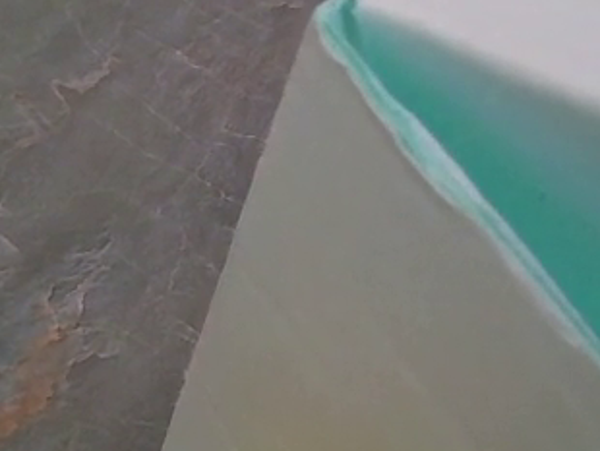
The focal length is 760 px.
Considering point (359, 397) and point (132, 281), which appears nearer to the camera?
point (359, 397)

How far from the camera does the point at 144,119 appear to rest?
168 millimetres

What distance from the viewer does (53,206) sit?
153mm

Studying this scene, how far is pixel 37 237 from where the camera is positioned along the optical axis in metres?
0.15

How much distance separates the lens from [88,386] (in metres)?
0.14

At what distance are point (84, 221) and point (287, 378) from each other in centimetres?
9.4

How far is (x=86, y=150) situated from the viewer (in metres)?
0.16

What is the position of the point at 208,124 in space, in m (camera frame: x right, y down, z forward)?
(-0.020, -0.022, 0.174)

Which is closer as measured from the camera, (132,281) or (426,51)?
(426,51)

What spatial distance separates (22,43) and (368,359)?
130mm

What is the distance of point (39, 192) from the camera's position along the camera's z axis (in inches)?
6.03

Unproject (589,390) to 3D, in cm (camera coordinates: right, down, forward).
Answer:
(1.8, 1.0, 4.6)

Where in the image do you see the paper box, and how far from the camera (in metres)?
[438,436], 0.055 metres

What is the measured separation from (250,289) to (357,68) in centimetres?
2.6

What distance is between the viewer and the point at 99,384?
0.14 m

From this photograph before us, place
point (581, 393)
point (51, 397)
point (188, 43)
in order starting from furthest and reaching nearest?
point (188, 43)
point (51, 397)
point (581, 393)

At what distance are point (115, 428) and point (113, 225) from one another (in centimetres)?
4.0

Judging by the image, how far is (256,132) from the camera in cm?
17.8
